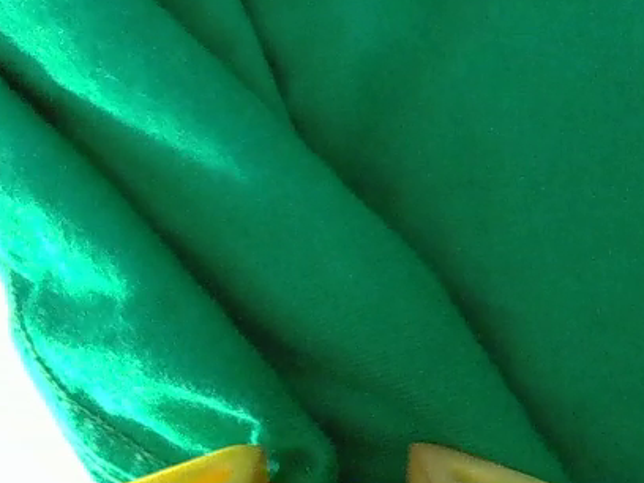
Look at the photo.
| Euclidean the t-shirt @ [542, 112]–point [428, 71] | 20 mm |
| measured depth of point [232, 111] | 100 mm |
| camera range to point [11, 412] | 169 mm |
| the t-shirt @ [542, 112] distance from viewpoint | 86 mm |
